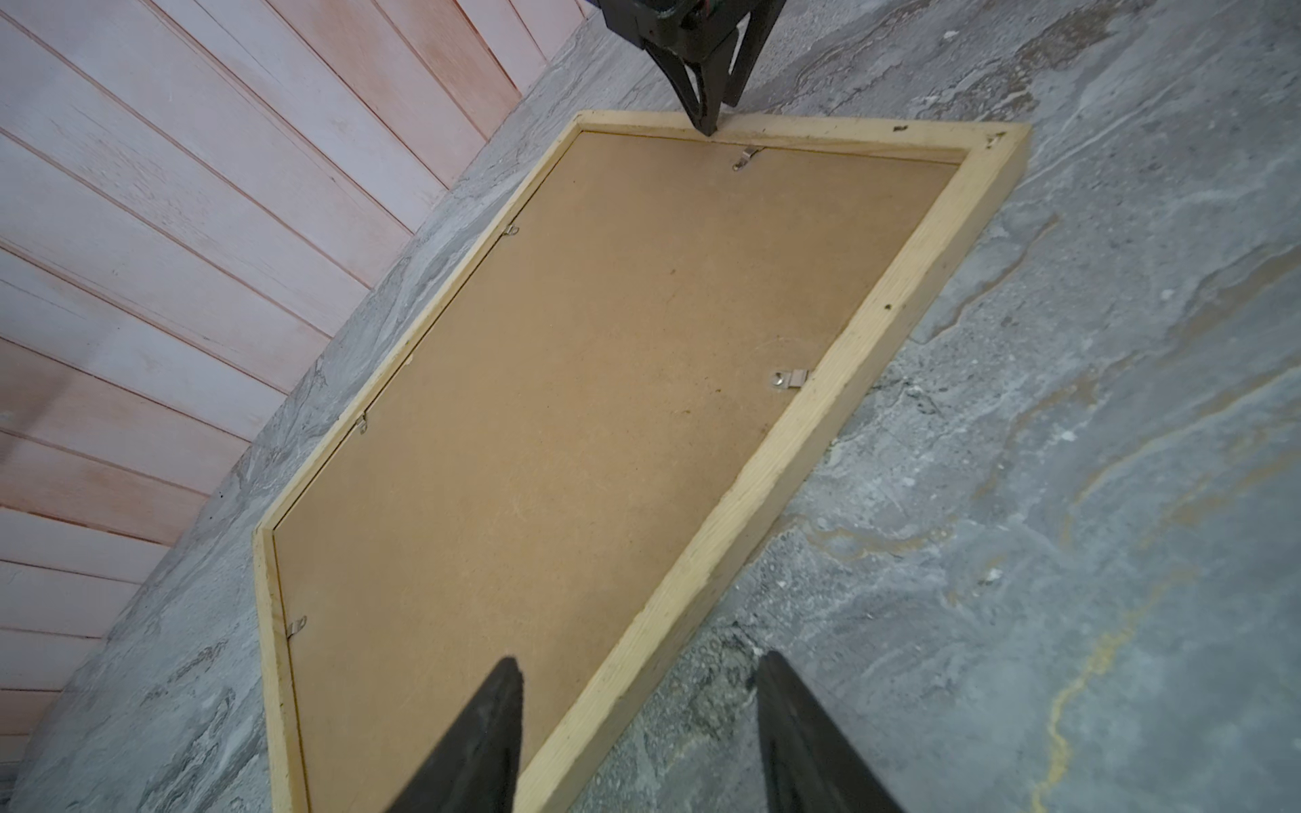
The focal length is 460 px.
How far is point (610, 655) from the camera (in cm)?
16.9
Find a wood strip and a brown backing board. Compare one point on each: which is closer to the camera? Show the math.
Wood strip: at (228, 404), depth ≈ 49.4 cm
Brown backing board: at (576, 413), depth ≈ 25.3 cm
Depths: 25.3 < 49.4
Answer: brown backing board
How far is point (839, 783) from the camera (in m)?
0.062
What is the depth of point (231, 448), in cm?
51.1
